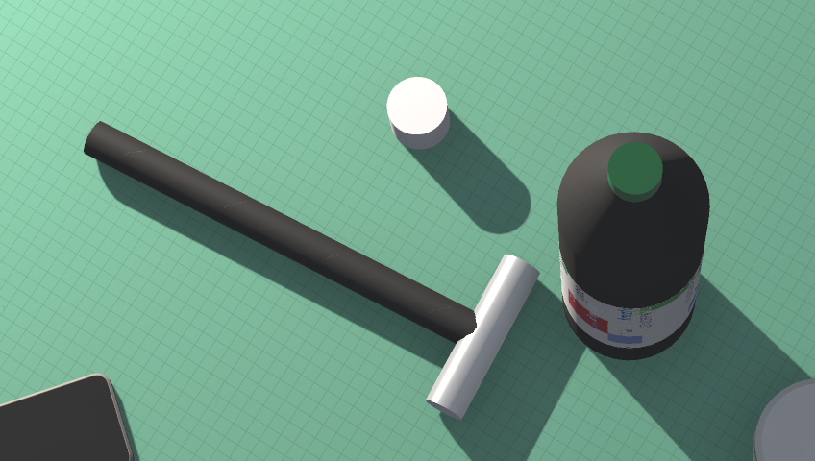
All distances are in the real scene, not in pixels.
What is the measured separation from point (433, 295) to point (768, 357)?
0.22 metres

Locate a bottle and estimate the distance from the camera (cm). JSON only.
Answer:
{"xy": [631, 243], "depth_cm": 150.5}

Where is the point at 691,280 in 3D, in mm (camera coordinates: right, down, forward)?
(171, 30, 1610)

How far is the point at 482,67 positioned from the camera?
5.933ft

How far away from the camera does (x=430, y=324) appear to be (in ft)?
5.73

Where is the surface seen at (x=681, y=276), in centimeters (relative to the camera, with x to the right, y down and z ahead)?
(16.1, 2.7, 156.4)

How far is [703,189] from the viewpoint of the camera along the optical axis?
5.025ft

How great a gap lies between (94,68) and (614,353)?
1.340ft

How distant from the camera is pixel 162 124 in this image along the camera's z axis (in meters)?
1.81

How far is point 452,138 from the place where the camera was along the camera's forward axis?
5.897ft

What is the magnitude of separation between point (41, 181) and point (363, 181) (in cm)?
21.9

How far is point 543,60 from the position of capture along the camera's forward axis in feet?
5.93

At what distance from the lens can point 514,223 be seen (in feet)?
5.84

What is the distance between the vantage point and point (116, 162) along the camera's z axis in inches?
70.37

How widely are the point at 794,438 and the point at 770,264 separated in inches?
5.03

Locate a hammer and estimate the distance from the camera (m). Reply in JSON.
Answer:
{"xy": [340, 264], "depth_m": 1.755}
